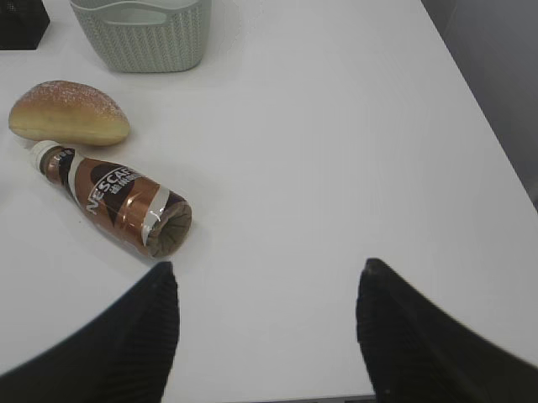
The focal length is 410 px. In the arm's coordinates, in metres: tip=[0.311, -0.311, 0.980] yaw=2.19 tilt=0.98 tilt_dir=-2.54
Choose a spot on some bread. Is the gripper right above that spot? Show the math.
Bread: at (59, 111)
Going straight down, the gripper lands at: (255, 374)
Gap right in the image ≈ -0.189 m
Gap up in the image ≈ 0.233 m
Image right, in the arm's axes = (cos(yaw), sin(yaw)) = (cos(2.19), sin(2.19)) = (-0.580, 0.814)
Image up, in the arm's axes = (-sin(yaw), cos(yaw)) = (-0.814, -0.580)
Move = gap right × image right + gap up × image up = -0.189 × (-0.580, 0.814) + 0.233 × (-0.814, -0.580) = (-0.080, -0.289) m
New position = tip + move = (0.311, -0.311) + (-0.080, -0.289) = (0.231, -0.600) m
Distance to move = √((-0.080)² + (-0.289)²) = 0.300 m
Lined up (within 0.02 m)? 0.300 ≥ 0.02, so no
